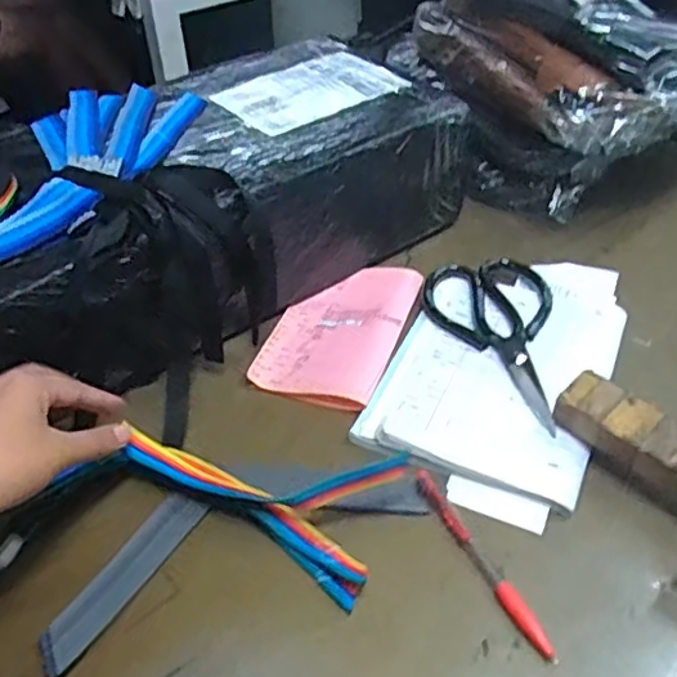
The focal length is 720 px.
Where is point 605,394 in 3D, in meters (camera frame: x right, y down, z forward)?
(0.173, 0.036, 0.465)

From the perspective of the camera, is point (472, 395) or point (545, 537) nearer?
point (545, 537)

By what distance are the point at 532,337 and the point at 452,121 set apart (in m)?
0.193

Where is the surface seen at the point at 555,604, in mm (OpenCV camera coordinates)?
(123, 151, 408)

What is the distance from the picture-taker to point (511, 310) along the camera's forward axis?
573 millimetres

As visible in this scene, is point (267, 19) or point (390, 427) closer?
point (390, 427)

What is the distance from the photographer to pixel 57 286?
45.3 centimetres

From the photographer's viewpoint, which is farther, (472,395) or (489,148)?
(489,148)

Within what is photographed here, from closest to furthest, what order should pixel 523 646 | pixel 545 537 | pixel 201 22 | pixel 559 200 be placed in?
pixel 523 646 → pixel 545 537 → pixel 559 200 → pixel 201 22

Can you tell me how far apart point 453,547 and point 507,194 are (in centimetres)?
38.6

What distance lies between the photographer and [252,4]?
138.1 cm

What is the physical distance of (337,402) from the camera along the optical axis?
52.6 centimetres

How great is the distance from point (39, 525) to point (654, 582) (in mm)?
372

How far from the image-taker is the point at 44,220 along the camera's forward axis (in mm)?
467

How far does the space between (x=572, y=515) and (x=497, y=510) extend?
0.046 m

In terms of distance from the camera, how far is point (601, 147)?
1.930 ft

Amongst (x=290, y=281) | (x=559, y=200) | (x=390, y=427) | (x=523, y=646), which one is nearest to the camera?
(x=523, y=646)

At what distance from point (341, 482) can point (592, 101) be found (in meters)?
0.387

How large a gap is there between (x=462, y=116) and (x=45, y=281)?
360 mm

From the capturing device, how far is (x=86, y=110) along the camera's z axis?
0.598 m

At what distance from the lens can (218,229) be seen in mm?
492

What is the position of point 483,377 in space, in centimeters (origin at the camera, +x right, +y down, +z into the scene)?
(10.5, 2.8, 52.0)

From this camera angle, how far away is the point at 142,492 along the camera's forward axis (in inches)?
18.78
